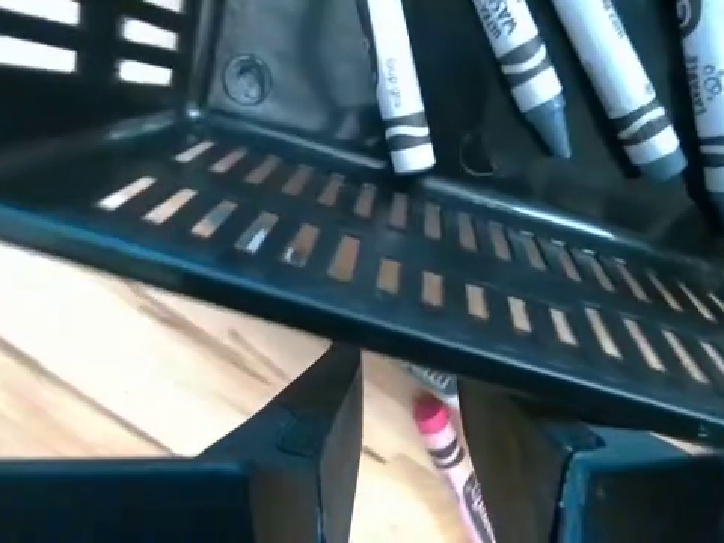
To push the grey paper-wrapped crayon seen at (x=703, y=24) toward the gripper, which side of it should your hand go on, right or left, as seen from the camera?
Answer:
right
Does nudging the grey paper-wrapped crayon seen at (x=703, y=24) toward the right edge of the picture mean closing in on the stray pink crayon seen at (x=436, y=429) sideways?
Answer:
no
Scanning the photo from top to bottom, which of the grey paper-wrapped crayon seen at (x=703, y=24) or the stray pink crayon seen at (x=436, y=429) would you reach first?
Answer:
the grey paper-wrapped crayon
